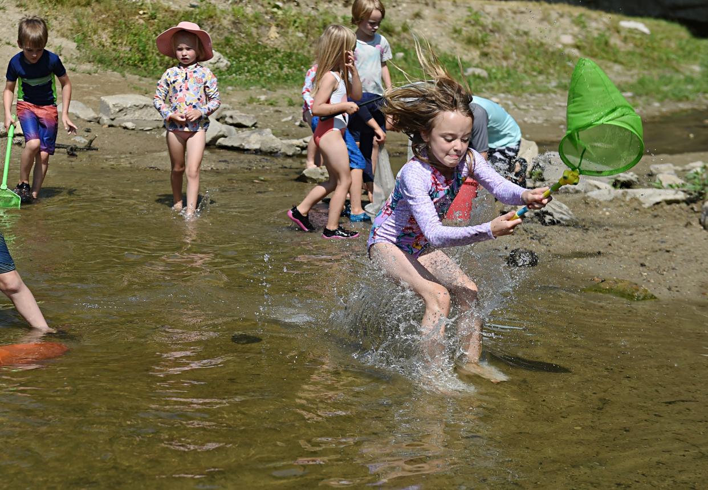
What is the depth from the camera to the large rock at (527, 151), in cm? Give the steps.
Edge pixels: (528, 140), (529, 168)
Actual size parallel to the image plane ≈ 36.6 cm
Size in pixels = √((529 - 528)² + (168 - 140)²) = 28 px
Focal length ≈ 810 px
Depth = focal length · actual size / size in pixels = 810 · 36.6 / 28 = 1058.8 cm
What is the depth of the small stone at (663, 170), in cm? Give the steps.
Edge pixels: (649, 170), (677, 168)
Actual size parallel to the image plane ≈ 38.2 cm
Size in pixels = √((677 - 649)² + (170 - 168)²) = 28 px
Depth = focal length · actual size / size in pixels = 810 · 38.2 / 28 = 1105.1 cm
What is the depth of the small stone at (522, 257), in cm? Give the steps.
Edge pixels: (505, 259), (538, 259)
Actual size parallel to the image plane ≈ 27.9 cm
Size in pixels = 538 - 505 = 33 px
Depth = focal length · actual size / size in pixels = 810 · 27.9 / 33 = 684.8 cm
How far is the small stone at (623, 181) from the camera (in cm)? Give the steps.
Edge pixels: (611, 181), (639, 180)
Actual size parallel to the image plane ≈ 33.4 cm
Size in pixels = √((639 - 611)² + (181 - 180)²) = 28 px
Depth = focal length · actual size / size in pixels = 810 · 33.4 / 28 = 966.2 cm
